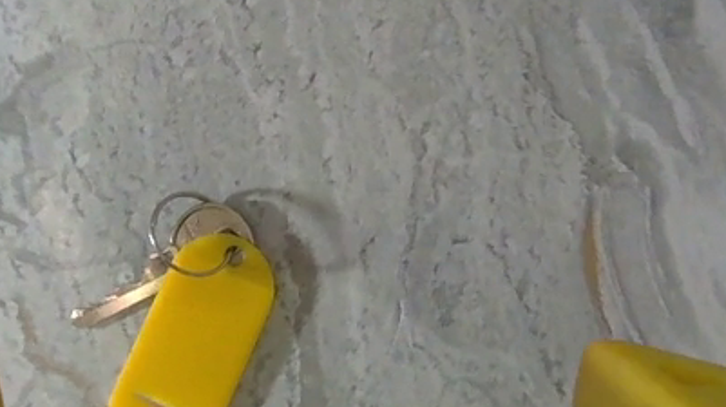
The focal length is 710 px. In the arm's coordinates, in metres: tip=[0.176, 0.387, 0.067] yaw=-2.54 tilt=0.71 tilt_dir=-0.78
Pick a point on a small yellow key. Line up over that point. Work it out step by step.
Small yellow key: pixel (196, 340)
Going straight down, the gripper lands at: (327, 353)
Gap right in the picture: about -0.026 m
Gap up in the picture: about 0.003 m
Picture right, in the arm's axes = (cos(yaw), sin(yaw)) = (cos(-2.54), sin(-2.54)) = (-0.824, -0.566)
Picture up, in the arm's axes = (-sin(yaw), cos(yaw)) = (0.566, -0.824)
Move = gap right * picture right + gap up * picture up = -0.026 * (-0.824, -0.566) + 0.003 * (0.566, -0.824) = (0.023, 0.012) m
Goal = tip + move = (0.176, 0.387) + (0.023, 0.012) = (0.199, 0.399) m
Length of the move = sqrt(0.023^2 + 0.012^2) = 0.026 m
Lined up already (within 0.02 m)? 0.026 >= 0.02, so no
